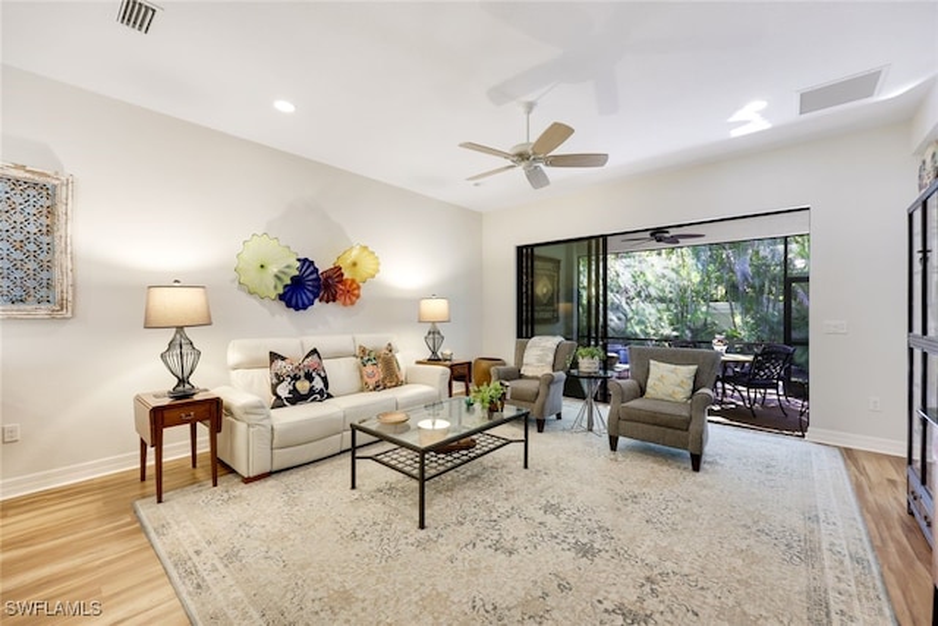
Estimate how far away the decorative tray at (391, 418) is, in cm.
276.4
